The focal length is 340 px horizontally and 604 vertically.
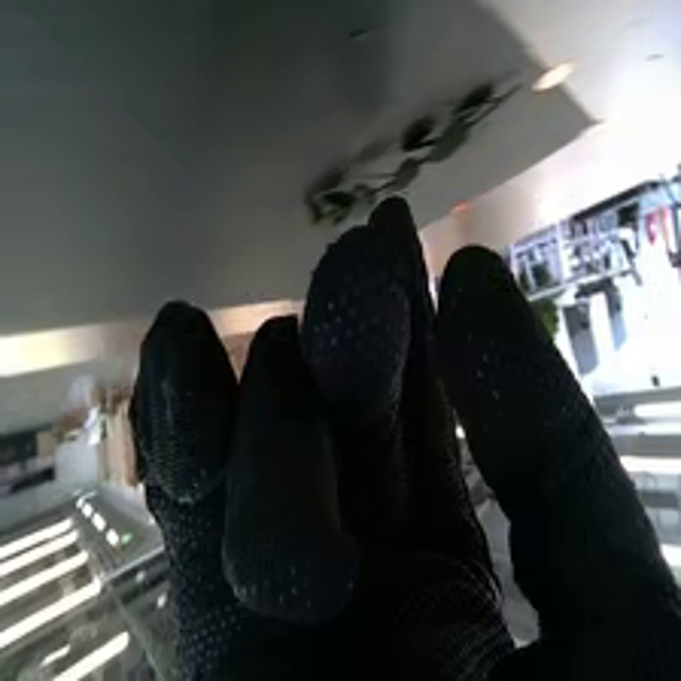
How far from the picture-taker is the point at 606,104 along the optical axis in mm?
195

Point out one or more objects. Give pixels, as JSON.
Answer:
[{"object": "mat", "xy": [183, 168]}, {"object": "dark leafy sprig", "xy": [408, 159]}]

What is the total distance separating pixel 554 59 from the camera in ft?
0.472

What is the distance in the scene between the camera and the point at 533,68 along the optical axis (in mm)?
146
